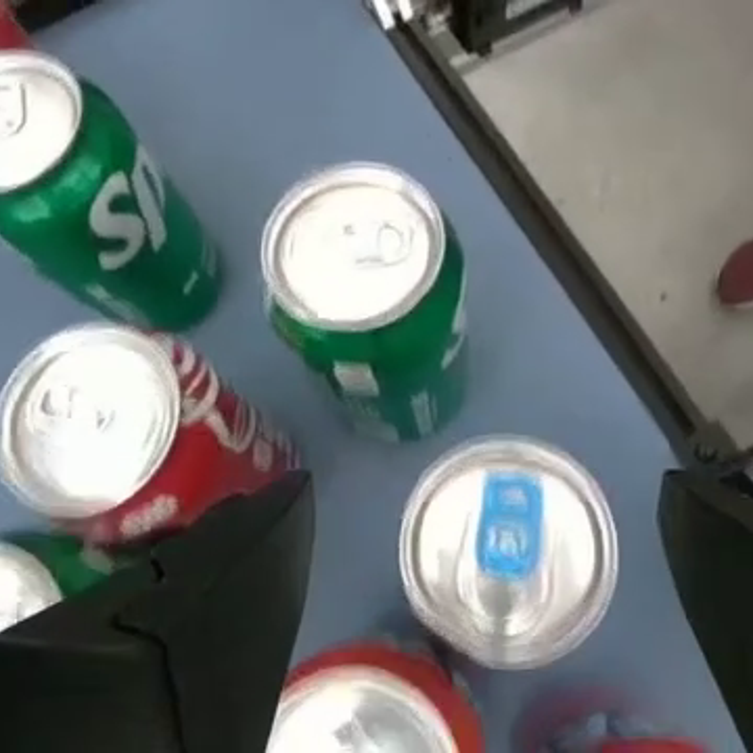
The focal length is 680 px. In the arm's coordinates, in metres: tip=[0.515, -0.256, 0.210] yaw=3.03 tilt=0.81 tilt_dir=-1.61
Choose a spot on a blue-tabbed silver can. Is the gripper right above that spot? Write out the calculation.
Blue-tabbed silver can: at (507, 549)
Where the gripper would land: (488, 567)
Offset right in the image ≈ 0.005 m
Offset up in the image ≈ 0.004 m
Image right, in the arm's axes = (cos(yaw), sin(yaw)) = (cos(3.03), sin(3.03)) = (-0.994, 0.111)
Image up, in the arm's axes = (-sin(yaw), cos(yaw)) = (-0.111, -0.994)
Move = offset right × image right + offset up × image up = 0.005 × (-0.994, 0.111) + 0.004 × (-0.111, -0.994) = (-0.005, -0.003) m
New position = tip + move = (0.515, -0.256) + (-0.005, -0.003) = (0.510, -0.259) m
Distance to move = √((-0.005)² + (-0.003)²) = 0.006 m
Lined up (within 0.02 m)? 0.006 < 0.02, so yes
